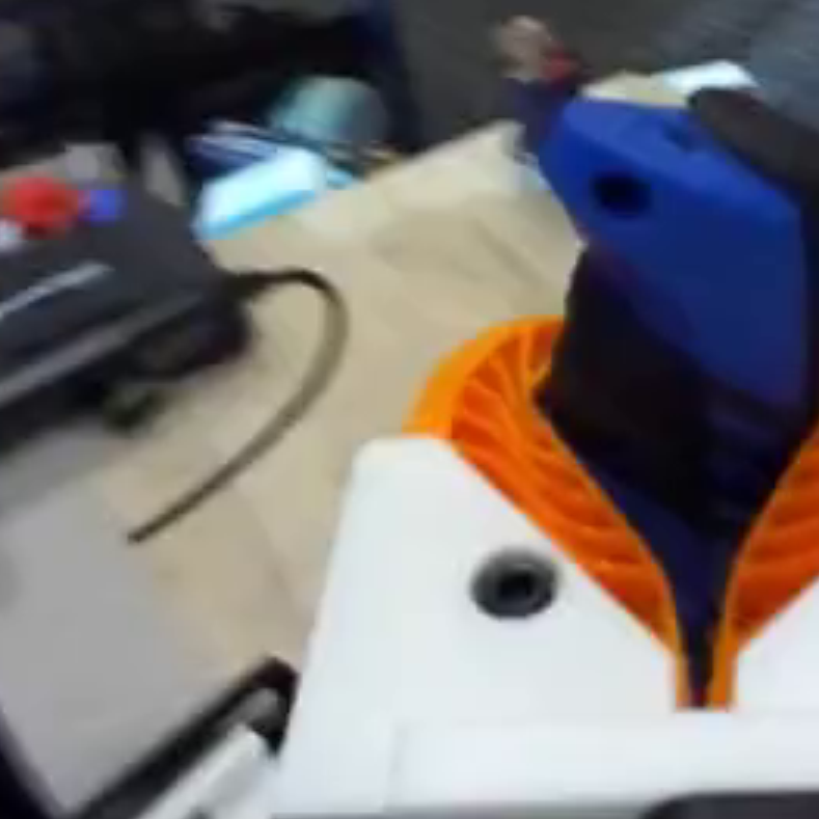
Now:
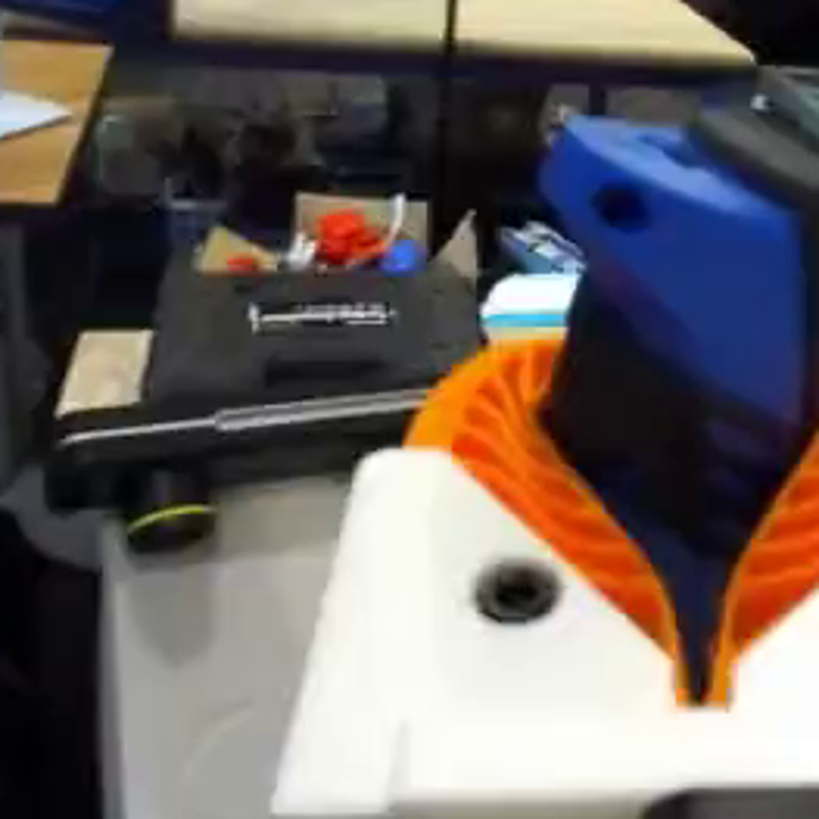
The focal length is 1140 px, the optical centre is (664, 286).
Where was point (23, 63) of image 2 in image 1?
out of view
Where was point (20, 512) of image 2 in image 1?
out of view
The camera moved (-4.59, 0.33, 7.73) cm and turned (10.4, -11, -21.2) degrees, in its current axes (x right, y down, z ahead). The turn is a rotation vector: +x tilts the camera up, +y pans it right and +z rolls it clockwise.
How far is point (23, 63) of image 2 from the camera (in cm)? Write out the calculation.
In image 1: out of view, so can't triangulate
Depth by eye ~ 172.5 cm
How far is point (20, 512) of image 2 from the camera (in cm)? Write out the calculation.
In image 1: out of view, so can't triangulate
Depth by eye ~ 28.7 cm
